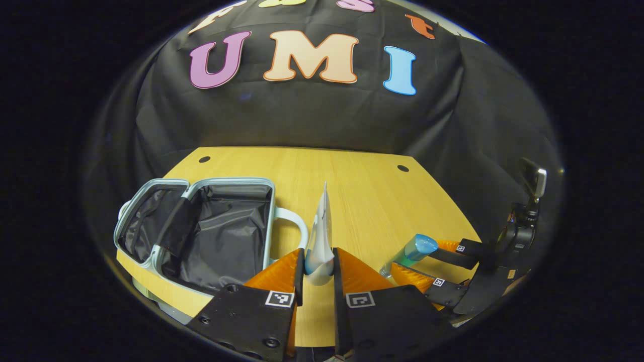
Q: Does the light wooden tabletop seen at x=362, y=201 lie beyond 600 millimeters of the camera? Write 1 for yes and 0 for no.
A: 0
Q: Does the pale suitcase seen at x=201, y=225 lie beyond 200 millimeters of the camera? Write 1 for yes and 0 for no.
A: 1
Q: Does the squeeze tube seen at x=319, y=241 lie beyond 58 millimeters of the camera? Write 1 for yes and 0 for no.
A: 1
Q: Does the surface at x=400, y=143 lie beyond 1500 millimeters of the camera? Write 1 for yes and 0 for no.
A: 0
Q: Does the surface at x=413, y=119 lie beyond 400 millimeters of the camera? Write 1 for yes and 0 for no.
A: 1
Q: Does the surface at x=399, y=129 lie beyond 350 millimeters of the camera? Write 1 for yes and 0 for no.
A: 1
